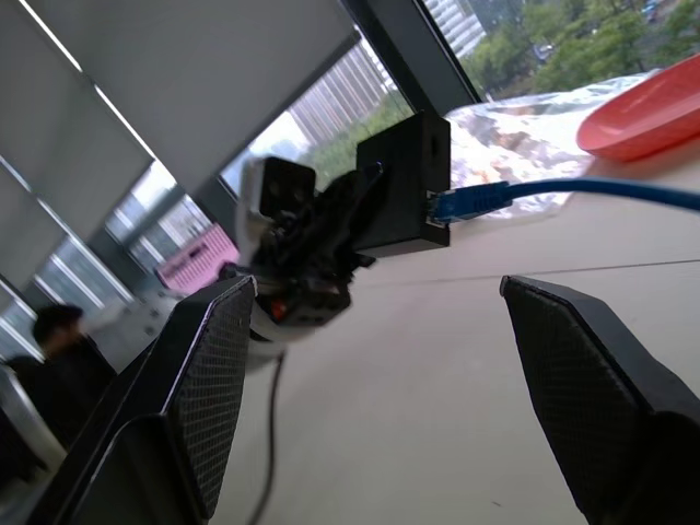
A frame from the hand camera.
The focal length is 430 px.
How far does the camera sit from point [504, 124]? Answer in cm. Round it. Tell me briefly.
The distance from the camera to point [504, 124] is 54 centimetres.

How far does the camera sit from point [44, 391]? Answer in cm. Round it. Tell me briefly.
The distance from the camera to point [44, 391] is 22 centimetres.

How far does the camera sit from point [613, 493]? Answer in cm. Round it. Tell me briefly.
The distance from the camera to point [613, 493] is 6 centimetres.

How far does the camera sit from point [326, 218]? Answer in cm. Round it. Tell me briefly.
The distance from the camera to point [326, 218] is 19 centimetres.

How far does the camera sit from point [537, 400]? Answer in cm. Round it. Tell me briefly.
The distance from the camera to point [537, 400] is 9 centimetres.

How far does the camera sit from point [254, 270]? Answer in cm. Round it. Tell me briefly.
The distance from the camera to point [254, 270] is 22 centimetres.

